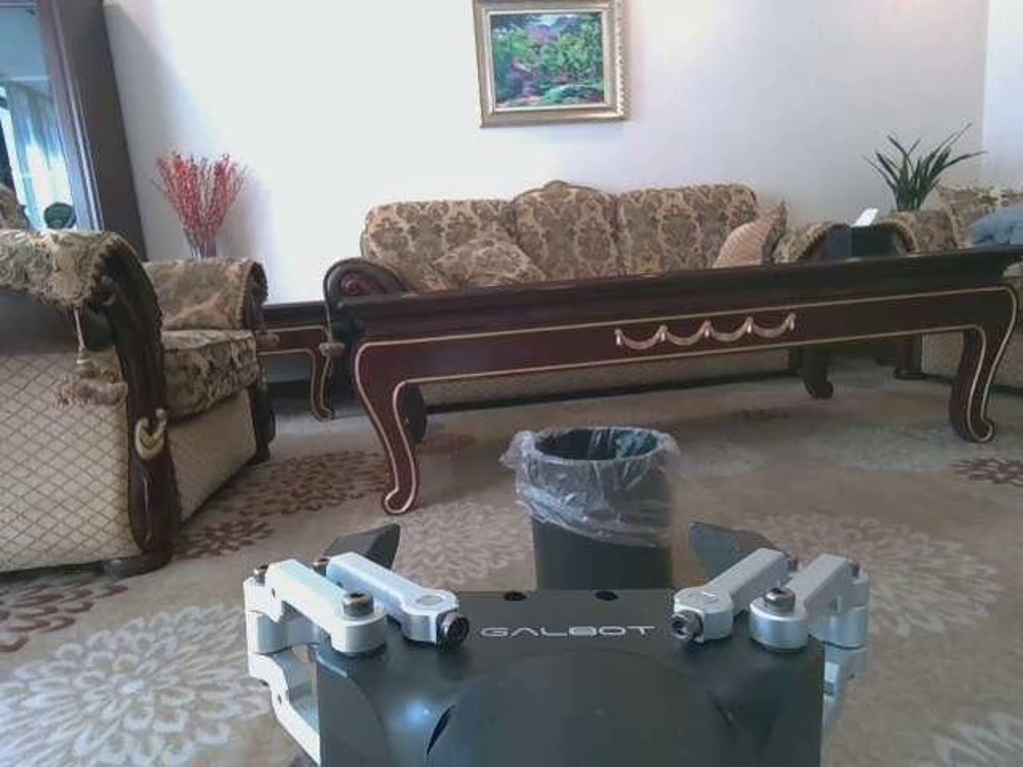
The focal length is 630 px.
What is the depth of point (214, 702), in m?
0.829
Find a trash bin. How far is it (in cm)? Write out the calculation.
Pixel: (595, 488)
Edge pixels: (528, 508), (675, 508)
Span in pixels = 675 − 528 = 147 px
Physical span ≈ 20.8 cm
Distance from the camera = focal length × physical span / span in pixels = 630 × 20.8 / 147 = 89.1 cm
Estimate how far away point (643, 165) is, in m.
3.502
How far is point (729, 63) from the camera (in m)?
3.468
